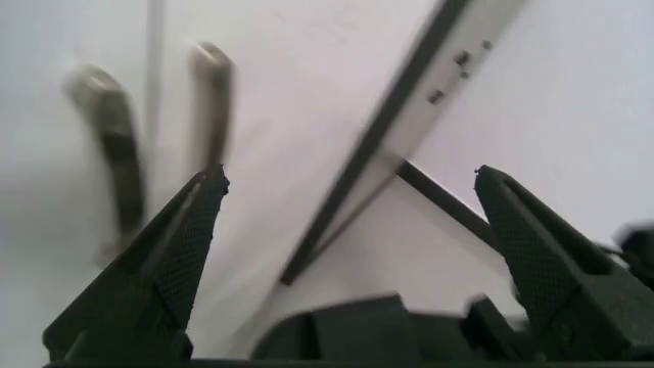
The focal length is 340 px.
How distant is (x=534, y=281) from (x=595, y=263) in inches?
0.58

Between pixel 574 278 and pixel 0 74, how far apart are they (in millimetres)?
182

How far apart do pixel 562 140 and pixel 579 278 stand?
3.833 ft

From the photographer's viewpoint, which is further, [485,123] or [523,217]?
[485,123]

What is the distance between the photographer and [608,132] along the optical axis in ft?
3.130

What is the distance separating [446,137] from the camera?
1.238 meters

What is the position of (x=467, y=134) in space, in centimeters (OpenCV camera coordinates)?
(50.1, -18.8, 118.8)

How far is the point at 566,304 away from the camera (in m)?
0.078

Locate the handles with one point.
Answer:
(212, 102)

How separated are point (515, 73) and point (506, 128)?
179mm

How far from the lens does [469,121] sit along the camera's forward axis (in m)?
1.169

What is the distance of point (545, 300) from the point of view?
86 millimetres

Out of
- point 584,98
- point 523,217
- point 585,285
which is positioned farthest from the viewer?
point 584,98

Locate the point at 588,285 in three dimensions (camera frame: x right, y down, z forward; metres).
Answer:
(0.058, 0.022, 0.074)

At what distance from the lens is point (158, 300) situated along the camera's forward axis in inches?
3.05

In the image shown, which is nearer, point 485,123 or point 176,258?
point 176,258

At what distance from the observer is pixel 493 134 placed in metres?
1.151

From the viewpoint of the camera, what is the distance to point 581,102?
38.32 inches
